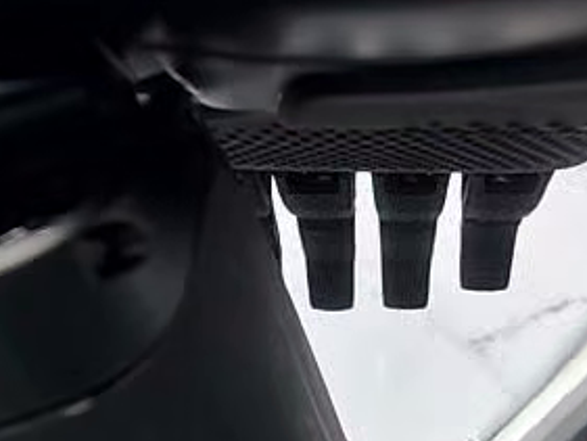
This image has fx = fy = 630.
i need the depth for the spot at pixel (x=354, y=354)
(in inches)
About 21.7 inches.

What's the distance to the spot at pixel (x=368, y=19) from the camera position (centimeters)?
About 5.2 centimeters.

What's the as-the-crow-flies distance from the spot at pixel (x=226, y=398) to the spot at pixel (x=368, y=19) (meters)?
About 0.038 meters.

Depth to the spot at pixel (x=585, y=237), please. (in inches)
About 18.5 inches.

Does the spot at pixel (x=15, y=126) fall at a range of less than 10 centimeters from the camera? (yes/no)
Yes.

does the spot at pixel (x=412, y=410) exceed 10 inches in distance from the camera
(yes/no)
Yes.

